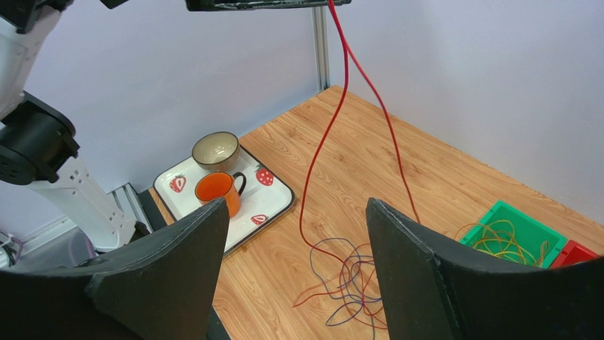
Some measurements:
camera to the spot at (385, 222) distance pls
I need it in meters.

Depth: 0.116m.

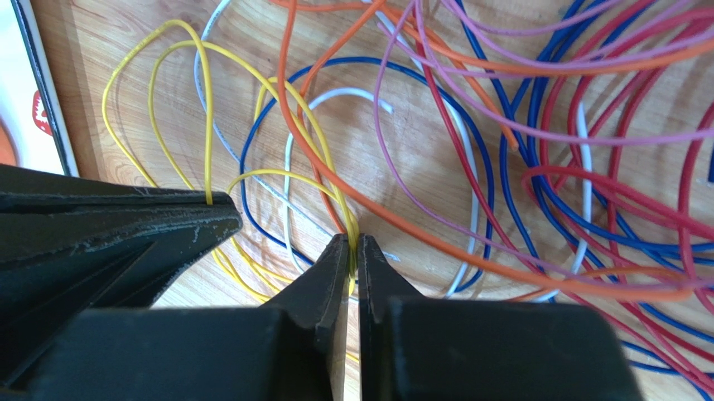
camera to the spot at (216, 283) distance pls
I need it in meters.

Depth: 0.222m.

